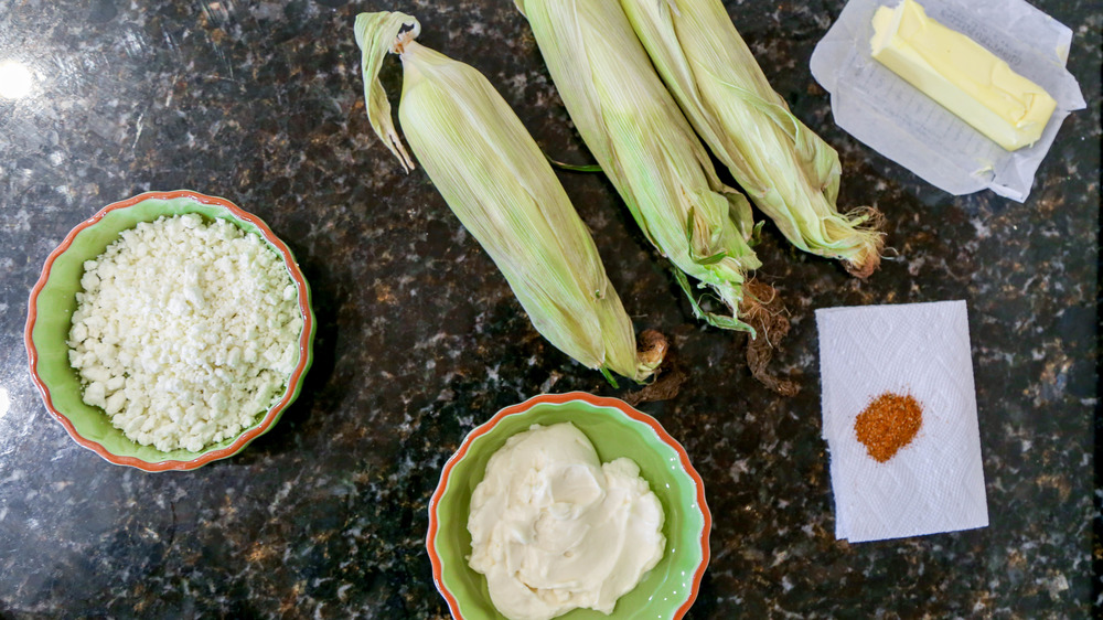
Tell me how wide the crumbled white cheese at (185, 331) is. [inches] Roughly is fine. Probably around 5 in.
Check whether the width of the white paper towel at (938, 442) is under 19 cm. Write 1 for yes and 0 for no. 1
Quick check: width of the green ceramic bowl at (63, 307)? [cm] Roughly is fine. 15 cm wide.
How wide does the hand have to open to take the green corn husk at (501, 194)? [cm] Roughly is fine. About 6 cm, judging by the image.
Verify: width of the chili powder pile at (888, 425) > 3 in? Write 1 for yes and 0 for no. 0
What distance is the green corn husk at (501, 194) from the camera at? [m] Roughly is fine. 0.43 m from the camera.
